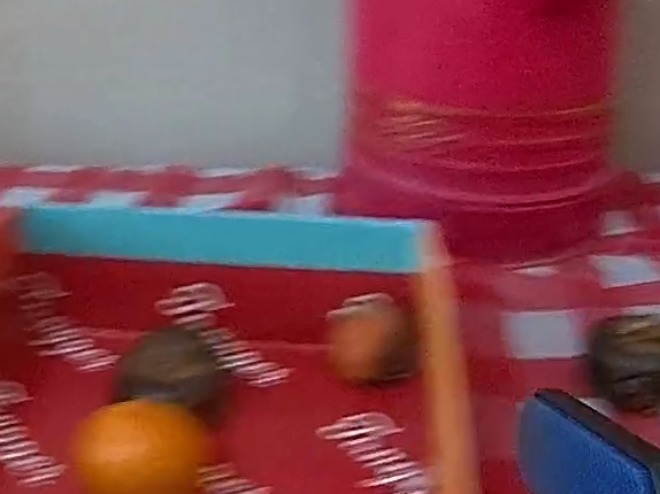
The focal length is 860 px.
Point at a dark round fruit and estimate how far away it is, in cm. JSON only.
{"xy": [175, 367], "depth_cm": 28.8}
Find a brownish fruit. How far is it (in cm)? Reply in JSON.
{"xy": [370, 340], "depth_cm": 31.2}
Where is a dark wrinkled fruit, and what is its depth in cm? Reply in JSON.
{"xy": [638, 361], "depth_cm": 29.1}
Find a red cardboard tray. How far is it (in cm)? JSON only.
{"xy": [443, 384], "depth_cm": 22.8}
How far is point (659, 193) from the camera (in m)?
0.468
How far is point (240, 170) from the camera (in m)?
0.527
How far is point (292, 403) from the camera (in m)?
0.309
